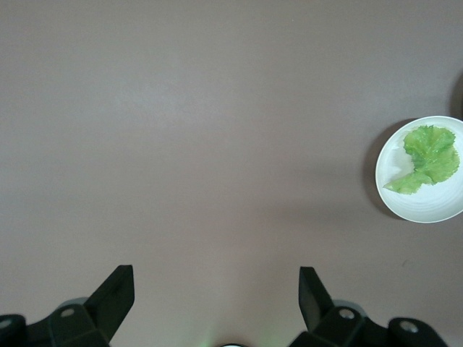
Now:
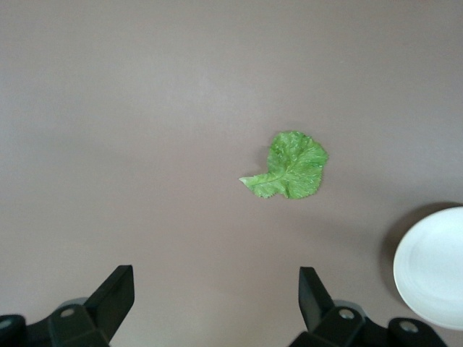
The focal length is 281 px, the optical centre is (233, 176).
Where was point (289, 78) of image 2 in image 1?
[250, 44]
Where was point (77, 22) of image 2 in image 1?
[40, 34]
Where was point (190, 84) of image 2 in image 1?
[163, 69]
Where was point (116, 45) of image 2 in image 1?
[84, 48]
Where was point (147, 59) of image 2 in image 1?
[118, 55]
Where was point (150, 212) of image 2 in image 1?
[153, 196]
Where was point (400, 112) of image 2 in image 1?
[350, 52]
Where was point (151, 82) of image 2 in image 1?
[126, 75]
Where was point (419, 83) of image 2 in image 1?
[359, 25]
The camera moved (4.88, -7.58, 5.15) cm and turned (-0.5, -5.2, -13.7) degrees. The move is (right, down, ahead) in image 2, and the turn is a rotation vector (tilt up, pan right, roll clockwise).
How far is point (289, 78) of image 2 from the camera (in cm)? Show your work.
In image 1: (250, 44)
Lens distortion: small
Corrected for the turn = (250, 44) rotated by (0.5, 5.2, 13.7) degrees = (308, 50)
Disparity in y = 50 − 78 = -28 px
Pixels from centre = 50 − 176 = -126 px
Depth = (focal length × move down − pixels from centre × move ahead) / disparity = (281 × (-7.58) − (-126) × 5.15) / (-28) = (-2129.98 − (-648.9)) / (-28) = -1481.08 / (-28) = 52.9 cm
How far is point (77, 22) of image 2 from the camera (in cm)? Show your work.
In image 1: (40, 34)
Lens distortion: small
Corrected for the turn = (40, 34) rotated by (0.5, 5.2, 13.7) degrees = (111, 1)
Disparity in x = 111 − 77 = 34 px
Pixels from centre = 111 − 233 = -122 px
Depth = (focal length × move right − pixels from centre × move ahead) / disparity = (281 × 4.88 − (-122) × 5.15) / 34 = (1371.28 − (-628.3)) / 34 = 1999.58 / 34 = 58.8 cm
